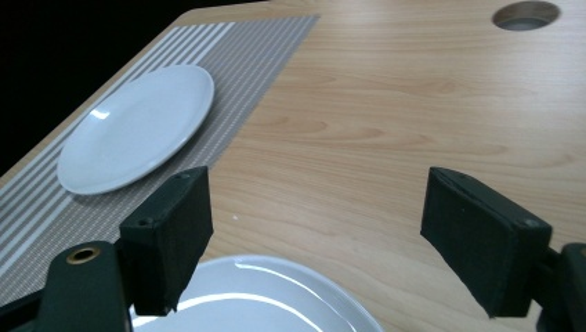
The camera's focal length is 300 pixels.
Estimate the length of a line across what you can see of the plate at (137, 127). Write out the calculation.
Physical span ≈ 19.7 cm
Edges: (61, 183), (209, 75)
Span in the image = √((209 − 61)² + (183 − 75)²) = 183 px
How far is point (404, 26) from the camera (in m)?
0.323
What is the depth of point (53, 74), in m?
0.884
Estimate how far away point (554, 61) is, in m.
0.231
